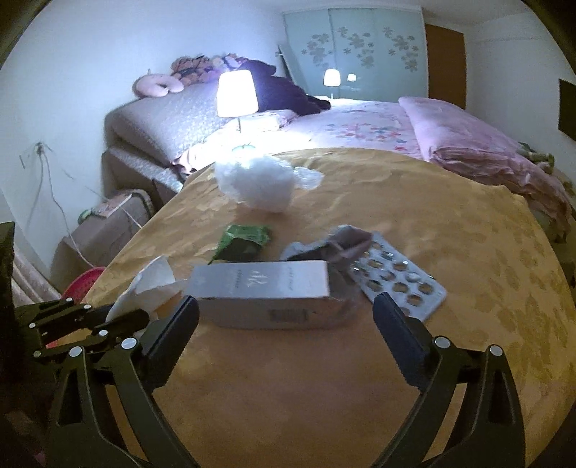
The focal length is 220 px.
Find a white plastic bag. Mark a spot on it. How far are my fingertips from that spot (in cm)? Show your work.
Where the fingertips would meet: pixel (287, 298), depth: about 12.9 cm
White plastic bag: pixel (255, 179), depth: about 21.8 cm
Forward = object depth - fingertip depth = 21.8 - 12.9 = 8.9 cm
Right of the fingertips: about -3.2 cm
Down from the fingertips: about -9.5 cm
Distance = sqrt(forward^2 + right^2 + down^2) = sqrt(8.9^2 + (-3.2)^2 + (-9.5)^2) = 13.4 cm
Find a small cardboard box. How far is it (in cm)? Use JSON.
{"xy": [265, 295], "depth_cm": 13.6}
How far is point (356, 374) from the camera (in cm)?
11.5
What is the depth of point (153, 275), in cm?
14.8
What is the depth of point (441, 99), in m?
2.35
